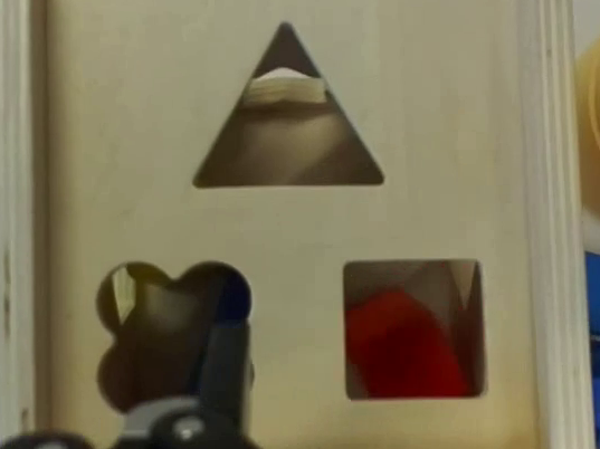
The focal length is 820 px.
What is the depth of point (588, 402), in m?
0.191
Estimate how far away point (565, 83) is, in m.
0.197
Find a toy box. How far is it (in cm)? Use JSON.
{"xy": [123, 110], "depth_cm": 20.7}
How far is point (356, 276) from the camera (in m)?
0.209
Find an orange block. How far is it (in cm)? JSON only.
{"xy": [405, 347], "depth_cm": 21.0}
